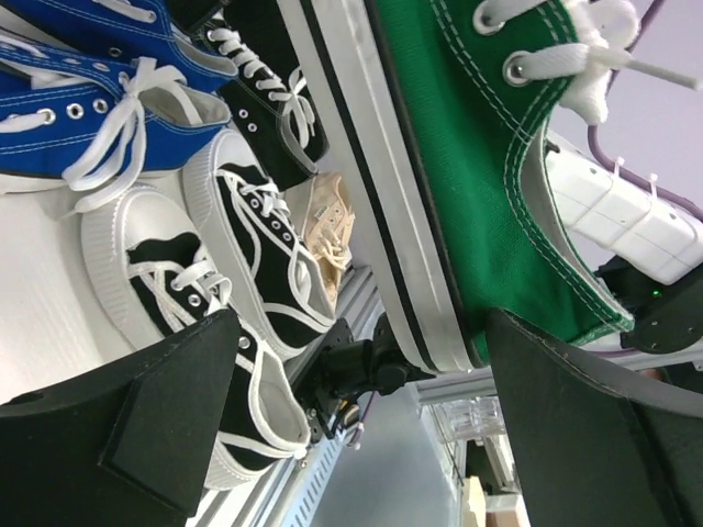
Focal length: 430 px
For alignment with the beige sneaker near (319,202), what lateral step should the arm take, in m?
0.054 meters to the left or so.
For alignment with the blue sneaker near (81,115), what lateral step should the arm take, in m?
0.173 meters to the left or so.
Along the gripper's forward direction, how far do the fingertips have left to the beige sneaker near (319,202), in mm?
340 millimeters from the fingertips.
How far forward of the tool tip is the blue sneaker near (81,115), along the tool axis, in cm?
Estimated 15.7 centimeters.
